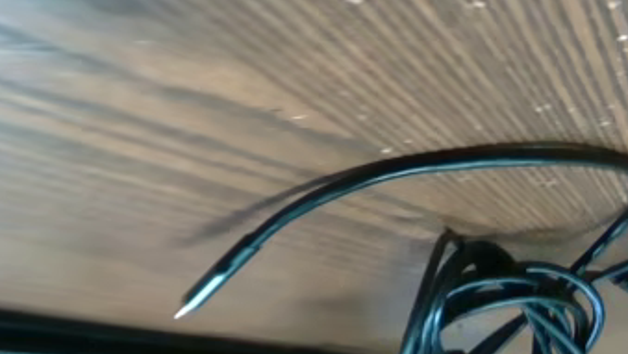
3D dist the spot at (160, 243) to the spot at (171, 278): 1.7 inches.
est. distance the spot at (182, 286) to the spot at (32, 152): 5.2 inches.
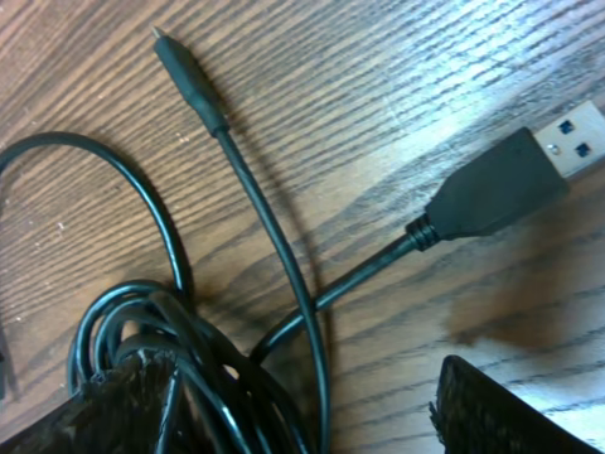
3D dist the spot at (291, 331) to the spot at (96, 51): 4.9 inches.
est. distance the spot at (422, 91) to the spot at (199, 106): 2.6 inches.
